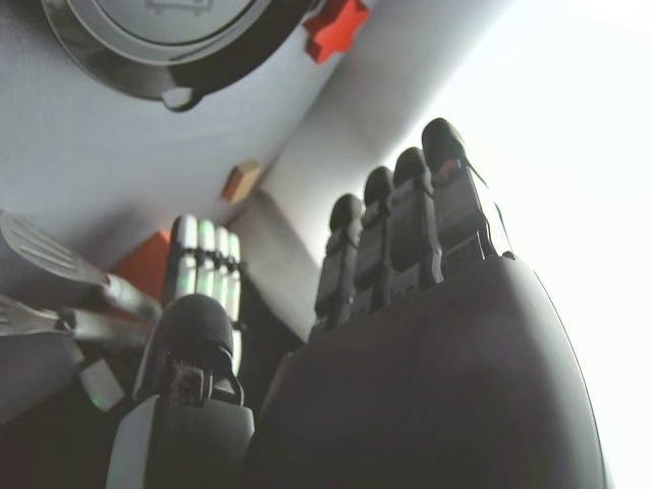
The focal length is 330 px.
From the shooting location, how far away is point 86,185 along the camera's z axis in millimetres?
243

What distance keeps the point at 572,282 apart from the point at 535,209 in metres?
0.112

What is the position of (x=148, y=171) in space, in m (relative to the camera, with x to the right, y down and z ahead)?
(-0.169, -0.075, 0.282)

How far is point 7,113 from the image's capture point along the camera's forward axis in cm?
16.0

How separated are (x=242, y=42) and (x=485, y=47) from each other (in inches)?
8.70

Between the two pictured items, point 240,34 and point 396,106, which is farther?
point 396,106

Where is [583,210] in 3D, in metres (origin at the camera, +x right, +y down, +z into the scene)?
(0.258, -0.055, 0.368)

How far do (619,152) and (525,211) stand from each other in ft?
0.334

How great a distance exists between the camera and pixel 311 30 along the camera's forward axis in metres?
0.261

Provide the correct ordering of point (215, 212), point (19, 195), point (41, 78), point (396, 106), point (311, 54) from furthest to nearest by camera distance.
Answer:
point (215, 212) → point (396, 106) → point (311, 54) → point (19, 195) → point (41, 78)

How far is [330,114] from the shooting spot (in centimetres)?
39.0

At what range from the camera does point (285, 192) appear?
0.474 meters

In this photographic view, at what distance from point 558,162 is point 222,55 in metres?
0.331

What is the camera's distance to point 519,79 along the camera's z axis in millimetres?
317

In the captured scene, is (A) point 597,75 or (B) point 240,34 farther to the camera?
(A) point 597,75

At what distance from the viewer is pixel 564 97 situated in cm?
31.3

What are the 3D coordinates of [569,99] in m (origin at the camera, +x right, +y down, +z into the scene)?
(0.208, -0.152, 0.313)

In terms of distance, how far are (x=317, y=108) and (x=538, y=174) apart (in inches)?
10.13

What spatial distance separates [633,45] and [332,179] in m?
0.317

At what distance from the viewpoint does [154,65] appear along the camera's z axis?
18.9 cm

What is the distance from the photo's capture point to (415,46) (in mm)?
323

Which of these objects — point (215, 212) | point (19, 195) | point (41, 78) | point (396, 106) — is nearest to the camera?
point (41, 78)
